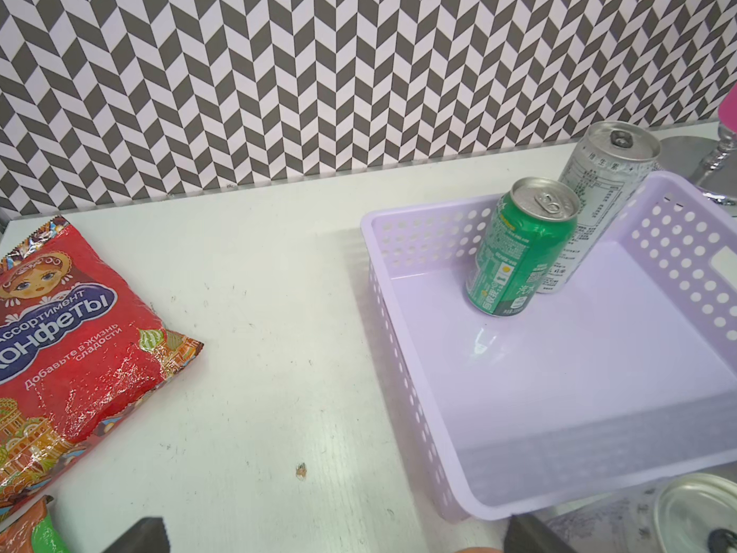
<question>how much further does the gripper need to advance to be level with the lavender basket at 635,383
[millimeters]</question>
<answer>208 millimeters</answer>
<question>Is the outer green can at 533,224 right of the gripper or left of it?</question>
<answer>right</answer>
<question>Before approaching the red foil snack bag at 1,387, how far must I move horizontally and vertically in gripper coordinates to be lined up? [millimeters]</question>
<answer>266 millimeters to the left, then 89 millimeters down</answer>
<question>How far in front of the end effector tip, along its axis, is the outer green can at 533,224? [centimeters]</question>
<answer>22.6 centimeters</answer>
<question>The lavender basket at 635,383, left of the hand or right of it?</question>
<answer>right</answer>
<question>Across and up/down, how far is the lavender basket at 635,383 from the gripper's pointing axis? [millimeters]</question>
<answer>291 millimeters to the right, then 105 millimeters down</answer>
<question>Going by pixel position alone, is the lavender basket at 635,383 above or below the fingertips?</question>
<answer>above</answer>
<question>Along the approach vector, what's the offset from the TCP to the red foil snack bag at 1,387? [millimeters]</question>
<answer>179 millimeters</answer>
